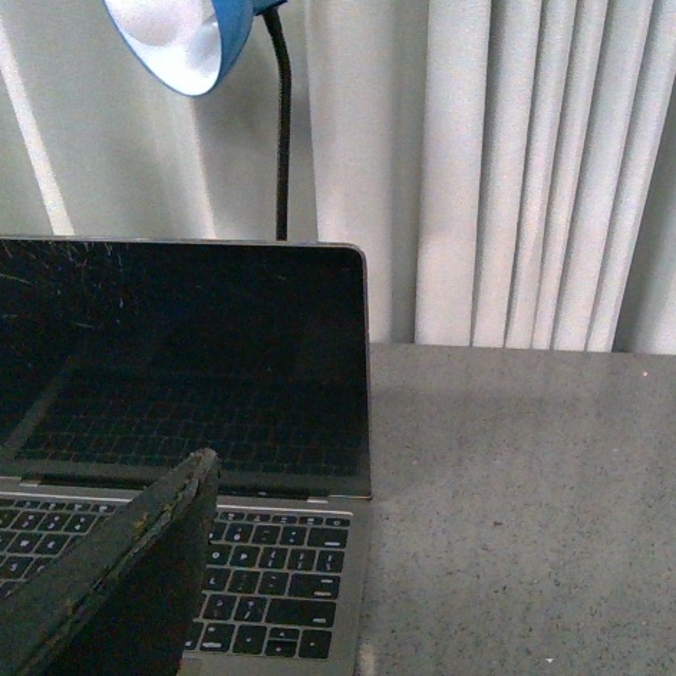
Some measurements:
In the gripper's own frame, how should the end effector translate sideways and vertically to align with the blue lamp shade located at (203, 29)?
Left by 5.2 inches; up by 2.3 inches
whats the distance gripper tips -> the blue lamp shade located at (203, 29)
About 14.3 inches
